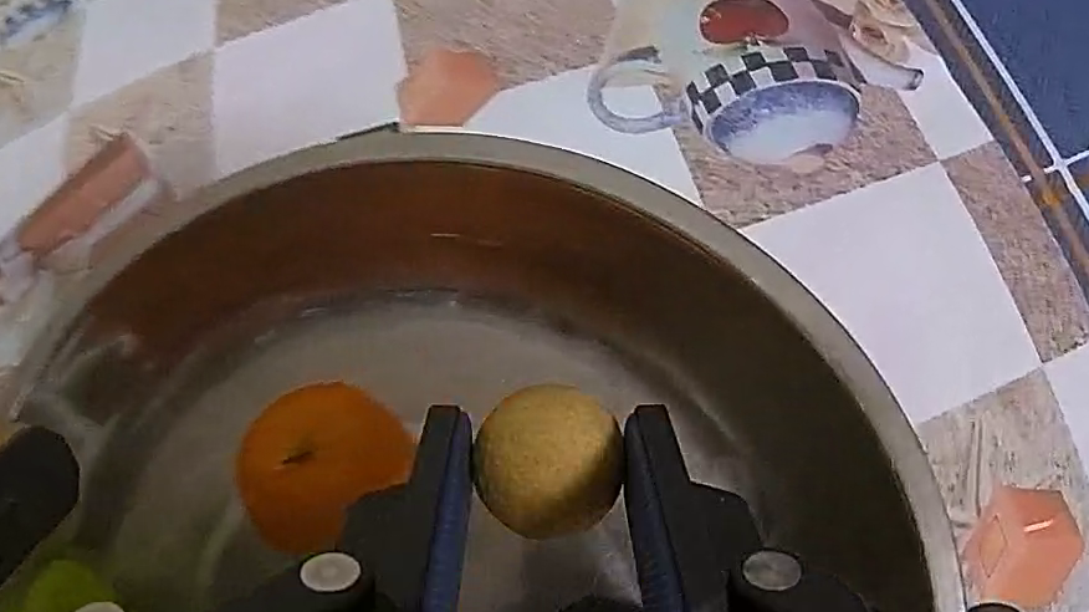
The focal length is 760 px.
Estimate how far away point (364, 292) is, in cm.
19.1
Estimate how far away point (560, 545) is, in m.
0.161
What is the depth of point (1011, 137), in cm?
18.6
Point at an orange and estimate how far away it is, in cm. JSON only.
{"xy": [317, 447], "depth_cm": 14.5}
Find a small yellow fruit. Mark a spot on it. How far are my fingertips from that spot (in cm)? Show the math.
Where the fingertips would meet: at (544, 443), depth ≈ 12.9 cm
Small yellow fruit: at (552, 447), depth ≈ 11.6 cm
Ahead = object depth − fingertip depth = 11.6 − 12.9 = -1.3 cm
Right of the fingertips ≈ 0.1 cm
Down from the fingertips ≈ -0.3 cm
Total distance = √(ahead² + right² + down²) = √((-1.3)² + 0.1² + (-0.3)²) = 1.3 cm
